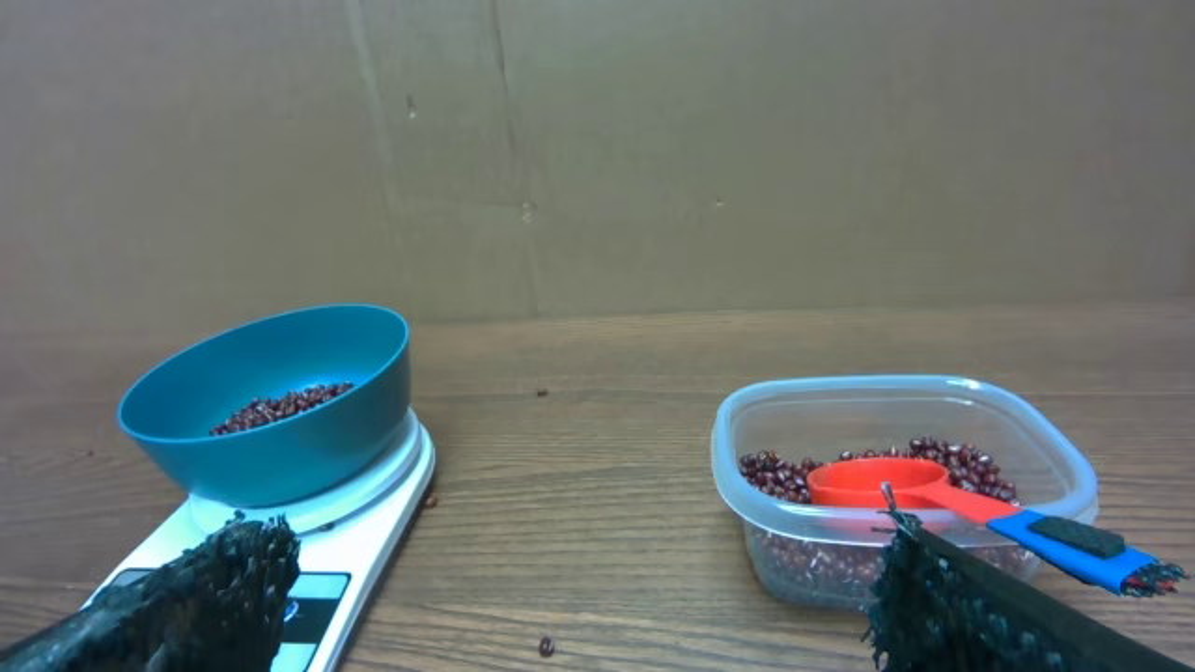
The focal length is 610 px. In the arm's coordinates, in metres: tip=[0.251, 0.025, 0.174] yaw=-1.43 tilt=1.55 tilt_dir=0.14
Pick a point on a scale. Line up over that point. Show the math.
Scale: at (350, 523)
Going straight down, the gripper lands: below the picture
Gap right in the picture ≈ -0.158 m
Gap up in the picture ≈ 0.194 m
Picture right, in the arm's axes = (cos(yaw), sin(yaw)) = (cos(-1.43), sin(-1.43)) = (0.140, -0.990)
Picture up, in the arm's axes = (-sin(yaw), cos(yaw)) = (0.990, 0.140)
Move = gap right × picture right + gap up × picture up = -0.158 × (0.140, -0.990) + 0.194 × (0.990, 0.140) = (0.170, 0.184) m
Target = tip + move = (0.251, 0.025) + (0.170, 0.184) = (0.421, 0.209) m
Length of the move = √(0.170² + 0.184²) = 0.251 m
Lined up before the move (within 0.02 m)? 0.251 ≥ 0.02, so no
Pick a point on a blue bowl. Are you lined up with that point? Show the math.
Blue bowl: at (267, 465)
Going straight down, the gripper lands: below the picture
Gap right in the picture ≈ -0.183 m
Gap up in the picture ≈ 0.183 m
Picture right, in the arm's axes = (cos(yaw), sin(yaw)) = (cos(-1.43), sin(-1.43)) = (0.140, -0.990)
Picture up, in the arm's axes = (-sin(yaw), cos(yaw)) = (0.990, 0.140)
Move = gap right × picture right + gap up × picture up = -0.183 × (0.140, -0.990) + 0.183 × (0.990, 0.140) = (0.156, 0.207) m
Target = tip + move = (0.251, 0.025) + (0.156, 0.207) = (0.407, 0.232) m
Length of the move = √(0.156² + 0.207²) = 0.259 m
Lined up (within 0.02 m)? 0.259 ≥ 0.02, so no
